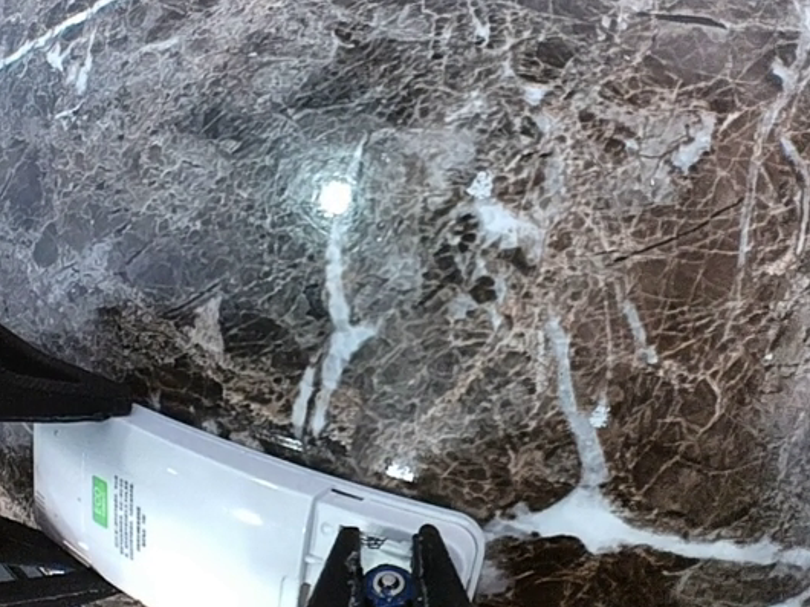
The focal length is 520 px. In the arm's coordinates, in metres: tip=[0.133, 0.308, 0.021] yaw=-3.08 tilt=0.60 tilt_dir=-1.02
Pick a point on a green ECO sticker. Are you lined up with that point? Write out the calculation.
Green ECO sticker: pixel (100, 488)
Where the gripper would land, going straight down: (388, 548)
Gap right in the picture: about -0.084 m
Gap up in the picture: about -0.002 m
Picture right, in the arm's axes = (cos(yaw), sin(yaw)) = (cos(-3.08), sin(-3.08)) = (-0.998, -0.062)
Picture up, in the arm's axes = (-sin(yaw), cos(yaw)) = (0.062, -0.998)
Move = gap right * picture right + gap up * picture up = -0.084 * (-0.998, -0.062) + (-0.002) * (0.062, -0.998) = (0.084, 0.007) m
Goal = tip + move = (0.133, 0.308) + (0.084, 0.007) = (0.217, 0.315) m
Length of the move = sqrt(0.084^2 + 0.007^2) = 0.084 m
Lined up (within 0.02 m)? 0.084 >= 0.02, so no
